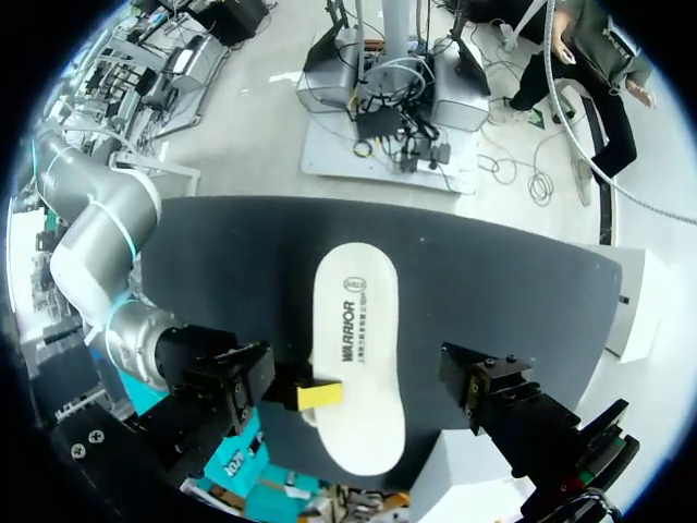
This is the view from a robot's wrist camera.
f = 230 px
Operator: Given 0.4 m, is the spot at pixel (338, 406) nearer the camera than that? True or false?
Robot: true
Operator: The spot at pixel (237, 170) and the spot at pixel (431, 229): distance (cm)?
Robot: They're about 121.0 cm apart.
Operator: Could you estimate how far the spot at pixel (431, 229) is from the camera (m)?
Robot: 0.307 m from the camera.
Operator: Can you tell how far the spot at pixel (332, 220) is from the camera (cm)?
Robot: Its depth is about 32.7 cm.
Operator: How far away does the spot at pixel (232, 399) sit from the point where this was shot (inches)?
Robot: Somewhere near 2.5 in.
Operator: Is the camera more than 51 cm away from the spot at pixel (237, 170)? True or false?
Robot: true
